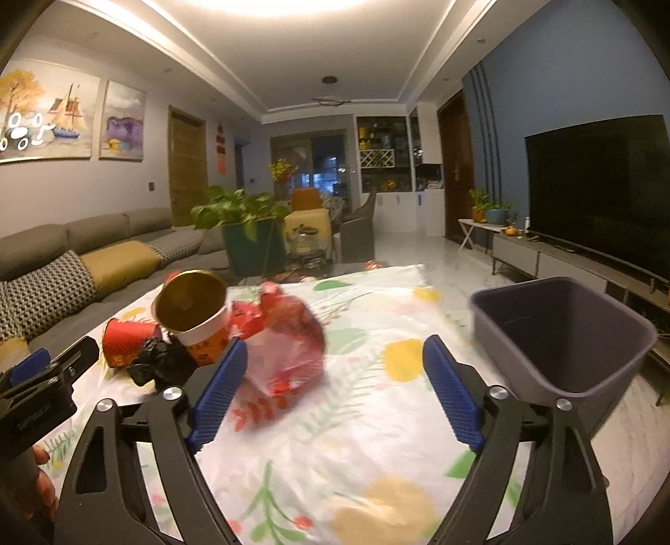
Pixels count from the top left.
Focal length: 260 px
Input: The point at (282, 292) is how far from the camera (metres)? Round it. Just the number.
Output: 0.23
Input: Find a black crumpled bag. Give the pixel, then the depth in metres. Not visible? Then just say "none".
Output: (161, 363), 0.22 metres
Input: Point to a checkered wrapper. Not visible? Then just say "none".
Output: none
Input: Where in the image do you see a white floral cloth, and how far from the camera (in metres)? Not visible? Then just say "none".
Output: (335, 440), 0.17 metres
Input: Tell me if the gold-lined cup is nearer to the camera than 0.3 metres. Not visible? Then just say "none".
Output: Yes
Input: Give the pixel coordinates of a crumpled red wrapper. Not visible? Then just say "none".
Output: (289, 348)
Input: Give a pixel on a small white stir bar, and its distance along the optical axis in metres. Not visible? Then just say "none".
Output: none
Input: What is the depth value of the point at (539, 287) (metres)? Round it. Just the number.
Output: 0.31
